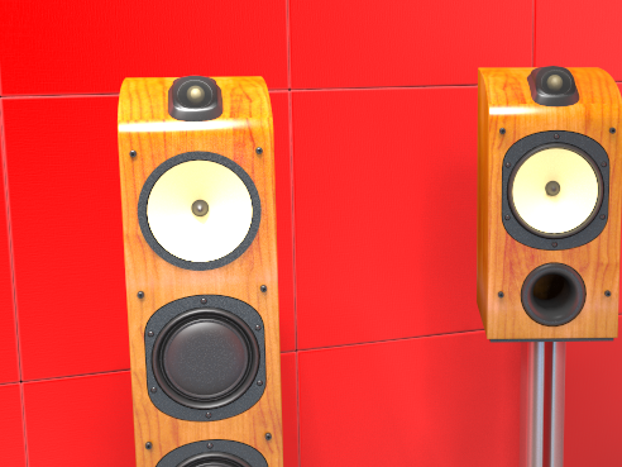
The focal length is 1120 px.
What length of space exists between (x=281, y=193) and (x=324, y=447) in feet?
1.70

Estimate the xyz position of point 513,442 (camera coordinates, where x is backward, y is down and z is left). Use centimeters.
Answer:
(-235, 44, -43)

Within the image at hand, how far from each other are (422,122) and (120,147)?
0.81 meters

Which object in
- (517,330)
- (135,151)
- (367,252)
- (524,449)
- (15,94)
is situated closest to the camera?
(135,151)

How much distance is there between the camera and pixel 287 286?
2149 mm

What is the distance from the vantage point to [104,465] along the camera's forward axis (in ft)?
6.93

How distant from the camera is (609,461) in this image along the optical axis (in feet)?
7.95

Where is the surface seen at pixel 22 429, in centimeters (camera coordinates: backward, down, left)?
(-206, 35, 51)

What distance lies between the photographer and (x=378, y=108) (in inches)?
84.1

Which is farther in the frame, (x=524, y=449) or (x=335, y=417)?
(x=335, y=417)

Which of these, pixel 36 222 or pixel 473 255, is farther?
pixel 473 255

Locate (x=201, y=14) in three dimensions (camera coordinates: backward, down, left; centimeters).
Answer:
(-202, -39, 19)

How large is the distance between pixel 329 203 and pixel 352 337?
0.89 ft

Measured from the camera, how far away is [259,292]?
1.57 m

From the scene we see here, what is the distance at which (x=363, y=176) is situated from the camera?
2.15 m

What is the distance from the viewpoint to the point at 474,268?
225 cm

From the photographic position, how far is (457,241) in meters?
2.23

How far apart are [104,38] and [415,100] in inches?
23.0

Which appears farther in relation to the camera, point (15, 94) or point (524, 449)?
point (15, 94)

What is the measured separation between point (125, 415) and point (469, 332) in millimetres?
695

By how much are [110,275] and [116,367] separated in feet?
0.56

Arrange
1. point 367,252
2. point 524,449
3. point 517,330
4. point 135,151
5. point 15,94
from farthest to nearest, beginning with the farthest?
point 367,252 → point 15,94 → point 524,449 → point 517,330 → point 135,151

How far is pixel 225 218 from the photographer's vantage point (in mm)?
1561
